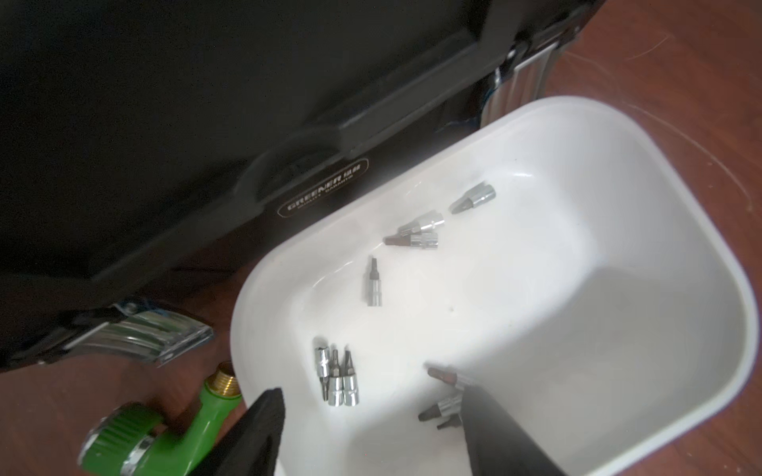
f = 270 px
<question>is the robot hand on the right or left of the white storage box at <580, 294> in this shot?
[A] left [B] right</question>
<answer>A</answer>
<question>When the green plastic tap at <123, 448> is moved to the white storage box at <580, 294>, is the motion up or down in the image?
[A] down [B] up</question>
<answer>B</answer>
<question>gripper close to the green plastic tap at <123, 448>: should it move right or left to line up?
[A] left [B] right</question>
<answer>A</answer>
